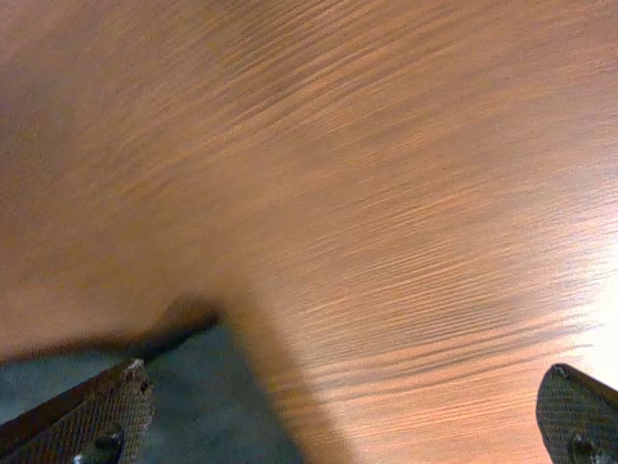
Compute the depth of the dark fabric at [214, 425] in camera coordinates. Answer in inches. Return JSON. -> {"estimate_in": 11.9}
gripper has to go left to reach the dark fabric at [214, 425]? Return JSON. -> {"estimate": true}
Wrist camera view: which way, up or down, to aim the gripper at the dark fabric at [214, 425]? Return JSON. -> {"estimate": "down"}
